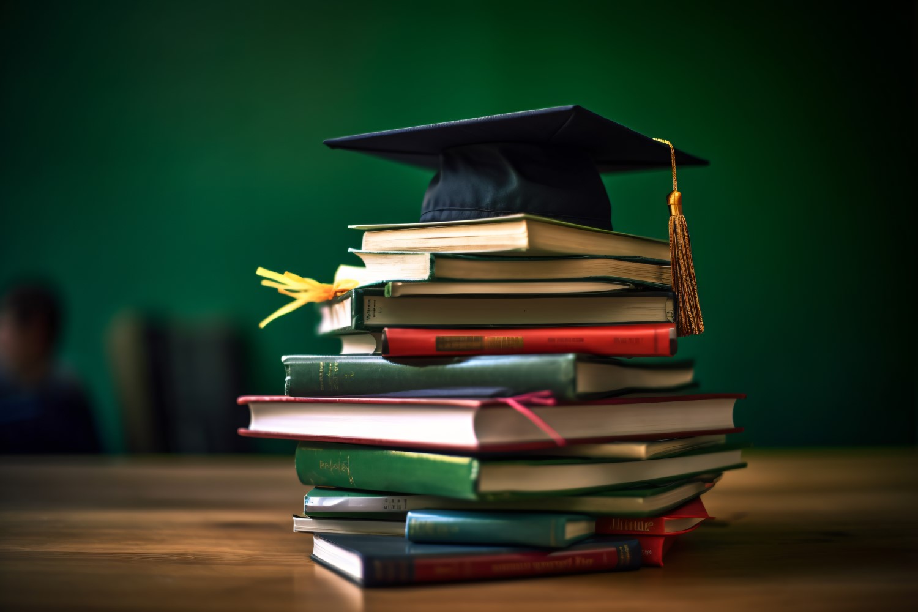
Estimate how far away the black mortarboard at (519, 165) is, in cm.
78.9
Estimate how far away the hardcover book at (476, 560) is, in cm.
60.7
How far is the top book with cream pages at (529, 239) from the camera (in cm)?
71.7
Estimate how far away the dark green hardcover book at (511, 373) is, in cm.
68.1
